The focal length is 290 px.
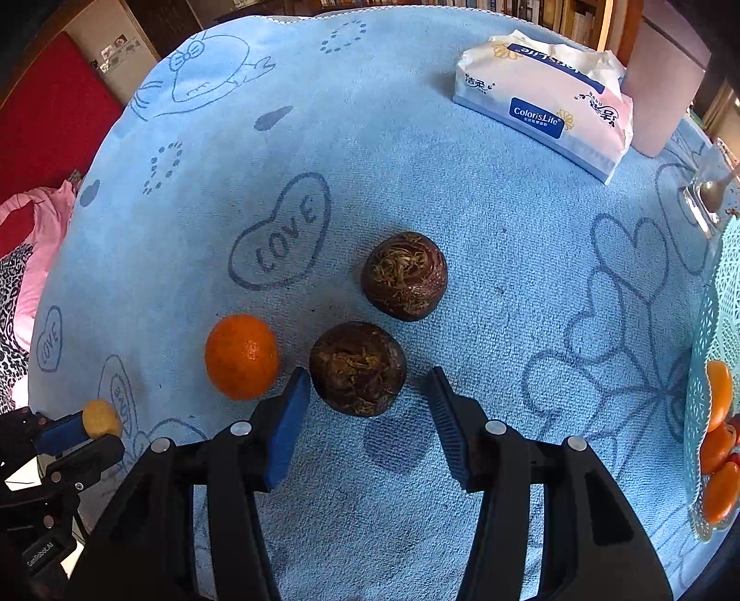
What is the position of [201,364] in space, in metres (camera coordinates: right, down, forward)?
(-0.097, 0.036, 0.144)

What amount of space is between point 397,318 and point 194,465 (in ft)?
0.325

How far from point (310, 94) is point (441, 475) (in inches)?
11.39

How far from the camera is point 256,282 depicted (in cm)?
15.3

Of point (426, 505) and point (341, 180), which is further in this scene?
point (341, 180)

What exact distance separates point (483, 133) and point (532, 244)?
8.6cm

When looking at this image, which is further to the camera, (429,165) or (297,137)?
(297,137)

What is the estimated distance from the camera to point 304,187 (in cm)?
16.5

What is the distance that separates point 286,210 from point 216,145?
12.5 cm

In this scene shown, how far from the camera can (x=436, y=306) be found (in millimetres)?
126

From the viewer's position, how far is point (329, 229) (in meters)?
0.154

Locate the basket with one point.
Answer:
(715, 323)

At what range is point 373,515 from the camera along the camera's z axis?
108mm

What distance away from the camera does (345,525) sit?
0.107 metres

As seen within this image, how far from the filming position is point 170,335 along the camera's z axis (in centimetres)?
15.4

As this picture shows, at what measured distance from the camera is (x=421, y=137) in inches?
6.31

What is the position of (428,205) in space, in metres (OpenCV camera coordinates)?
(0.034, -0.053, 0.146)

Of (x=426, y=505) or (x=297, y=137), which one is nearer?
(x=426, y=505)
